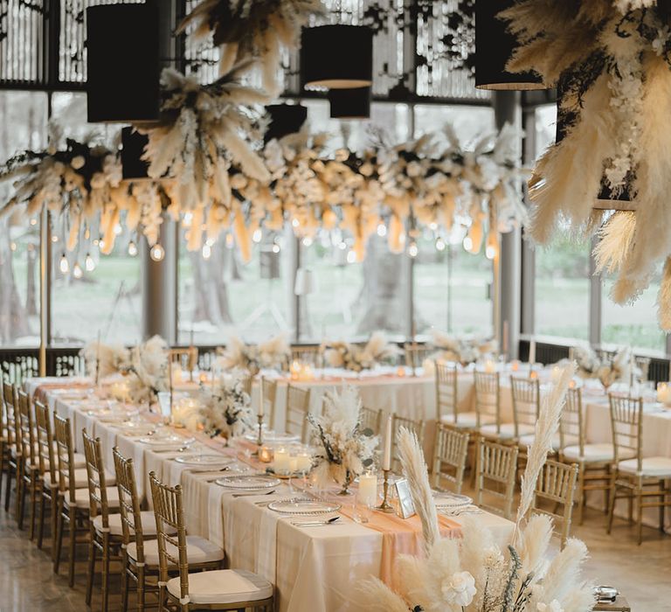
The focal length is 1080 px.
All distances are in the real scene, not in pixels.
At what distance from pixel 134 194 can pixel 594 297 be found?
5736mm

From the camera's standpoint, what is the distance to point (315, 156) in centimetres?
966

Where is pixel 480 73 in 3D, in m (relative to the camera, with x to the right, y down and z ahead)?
(0.45, -0.71, 3.31)

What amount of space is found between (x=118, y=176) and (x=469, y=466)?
417 cm

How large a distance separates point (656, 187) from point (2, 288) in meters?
11.7

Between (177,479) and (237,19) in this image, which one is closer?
(237,19)

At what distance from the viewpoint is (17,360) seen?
38.0 feet

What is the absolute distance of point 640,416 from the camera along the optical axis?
7520 millimetres

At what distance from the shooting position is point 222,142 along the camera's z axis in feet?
18.1

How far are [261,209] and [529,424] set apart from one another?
3040mm

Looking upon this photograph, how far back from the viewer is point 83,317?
482 inches

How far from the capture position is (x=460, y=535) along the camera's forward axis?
4426 millimetres

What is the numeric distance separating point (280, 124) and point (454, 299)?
490 centimetres

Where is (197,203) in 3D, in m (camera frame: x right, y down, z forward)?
(-0.75, -0.56, 5.86)

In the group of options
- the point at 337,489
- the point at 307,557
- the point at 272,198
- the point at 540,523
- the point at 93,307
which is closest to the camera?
the point at 540,523

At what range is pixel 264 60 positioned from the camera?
4.67 metres

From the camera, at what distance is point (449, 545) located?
3.03 m

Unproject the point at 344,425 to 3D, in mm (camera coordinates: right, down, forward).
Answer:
(42, 550, 4969)

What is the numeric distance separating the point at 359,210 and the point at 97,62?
496 cm

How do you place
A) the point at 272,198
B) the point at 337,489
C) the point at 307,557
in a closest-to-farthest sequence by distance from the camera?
the point at 307,557 < the point at 337,489 < the point at 272,198

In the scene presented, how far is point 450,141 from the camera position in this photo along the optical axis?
33.6 feet

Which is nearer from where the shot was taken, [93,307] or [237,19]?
[237,19]

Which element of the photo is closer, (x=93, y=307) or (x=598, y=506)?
(x=598, y=506)
